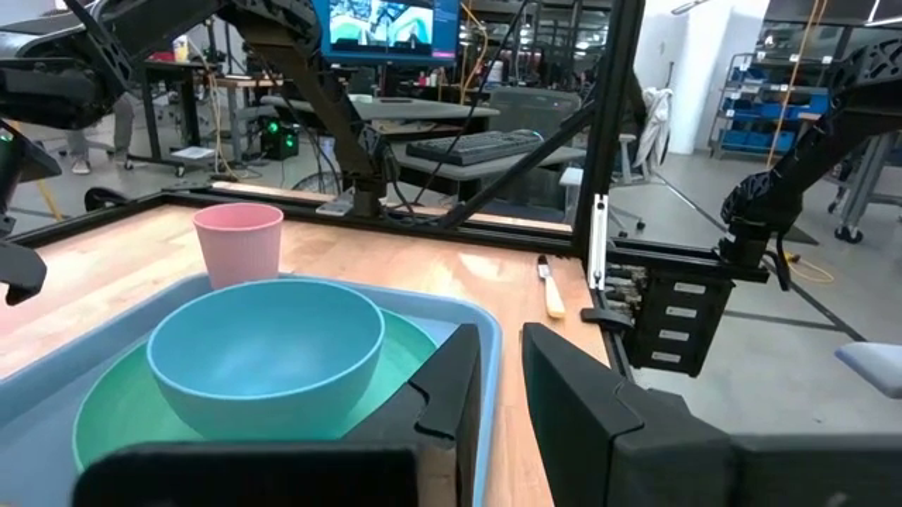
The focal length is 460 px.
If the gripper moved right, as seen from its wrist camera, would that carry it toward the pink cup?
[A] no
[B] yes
A
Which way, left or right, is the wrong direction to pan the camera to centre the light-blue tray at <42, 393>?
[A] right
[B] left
A
